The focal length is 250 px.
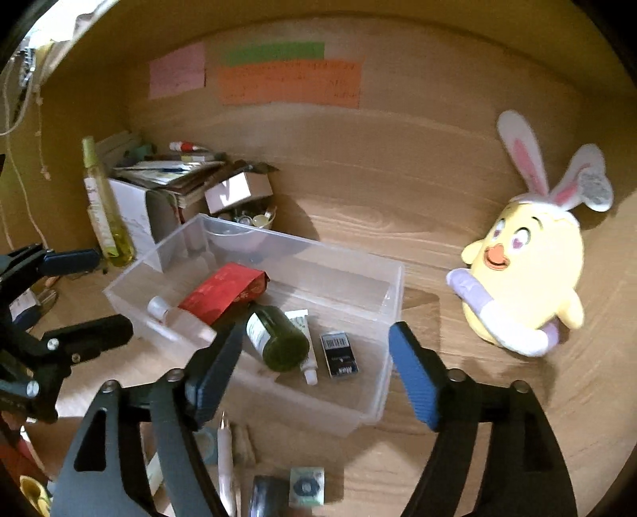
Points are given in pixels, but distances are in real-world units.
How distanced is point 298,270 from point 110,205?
0.996 feet

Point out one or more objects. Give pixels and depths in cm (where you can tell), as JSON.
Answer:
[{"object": "dark green bottle", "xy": [278, 338], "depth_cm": 18.7}, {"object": "clear plastic bin", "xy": [392, 286]}, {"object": "red box", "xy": [224, 292], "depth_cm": 24.9}, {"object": "small dark box", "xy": [339, 354], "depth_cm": 22.4}, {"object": "white cap", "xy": [157, 308], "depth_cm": 20.1}, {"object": "small white tube", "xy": [310, 364], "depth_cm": 20.4}]

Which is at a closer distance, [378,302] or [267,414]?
[267,414]

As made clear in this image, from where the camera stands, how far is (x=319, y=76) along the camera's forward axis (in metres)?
0.246

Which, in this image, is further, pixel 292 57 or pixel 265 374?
pixel 292 57

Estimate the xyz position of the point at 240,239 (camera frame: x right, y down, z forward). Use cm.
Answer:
(-8.9, -3.1, 29.1)

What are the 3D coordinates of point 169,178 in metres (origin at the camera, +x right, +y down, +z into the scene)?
(-0.182, -0.108, 0.259)

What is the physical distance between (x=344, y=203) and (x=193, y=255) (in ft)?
0.722

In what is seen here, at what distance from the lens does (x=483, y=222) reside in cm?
28.6

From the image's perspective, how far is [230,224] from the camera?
0.929 feet

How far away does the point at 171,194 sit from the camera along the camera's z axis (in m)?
0.287

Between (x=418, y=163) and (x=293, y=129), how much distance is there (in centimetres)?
17.3

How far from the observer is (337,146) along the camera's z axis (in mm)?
299

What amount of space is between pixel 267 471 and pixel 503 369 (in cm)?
27.3

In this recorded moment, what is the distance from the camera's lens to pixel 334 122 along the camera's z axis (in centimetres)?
28.0

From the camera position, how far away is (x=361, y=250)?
376 millimetres

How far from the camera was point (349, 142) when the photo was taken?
290mm
